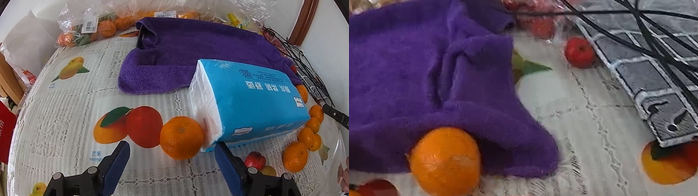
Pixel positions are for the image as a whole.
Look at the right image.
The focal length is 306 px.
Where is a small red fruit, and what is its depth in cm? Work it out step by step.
Location: (580, 53)
Opposite edges: (566, 40), (593, 66)
Size in pixels = sqrt((593 - 566)**2 + (66 - 40)**2) = 37 px
Real size ~ 3.3 cm
Distance from the camera = focal length * real size / size in pixels = 306 * 3.3 / 37 = 27.3 cm
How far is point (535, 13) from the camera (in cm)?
26.5
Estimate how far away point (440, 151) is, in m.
0.169
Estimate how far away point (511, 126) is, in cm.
19.4
